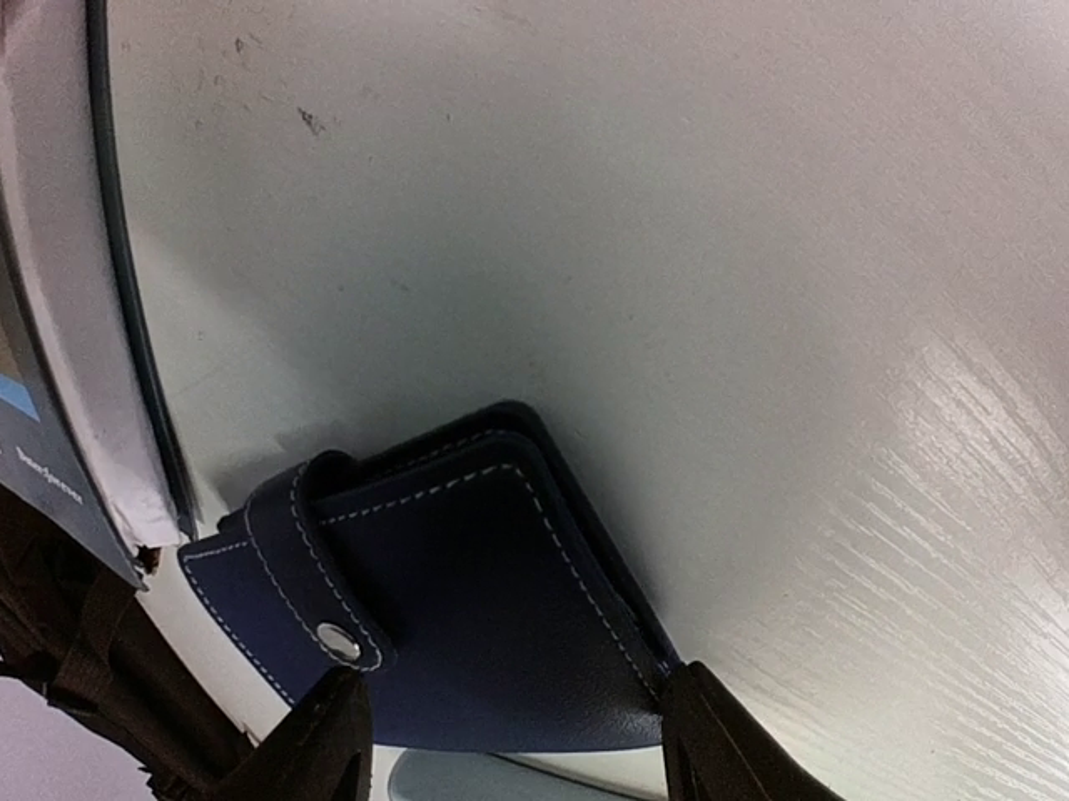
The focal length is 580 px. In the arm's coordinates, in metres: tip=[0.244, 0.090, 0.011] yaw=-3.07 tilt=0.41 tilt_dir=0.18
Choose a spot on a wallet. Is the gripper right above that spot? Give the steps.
Wallet: at (468, 601)
Going straight down, the gripper lands at: (544, 671)
Error right in the picture ≈ -0.014 m
Error up in the picture ≈ 0.015 m
Picture right, in the arm's axes = (cos(yaw), sin(yaw)) = (cos(-3.07), sin(-3.07)) = (-0.997, -0.072)
Picture up, in the arm's axes = (-sin(yaw), cos(yaw)) = (0.072, -0.997)
Move = error right · picture right + error up · picture up = -0.014 · (-0.997, -0.072) + 0.015 · (0.072, -0.997) = (0.015, -0.014) m
Goal = tip + move = (0.244, 0.090) + (0.015, -0.014) = (0.259, 0.076) m
Distance to move = √(0.015² + (-0.014)²) = 0.021 m
Lined up (within 0.02 m)? 0.021 ≥ 0.02, so no
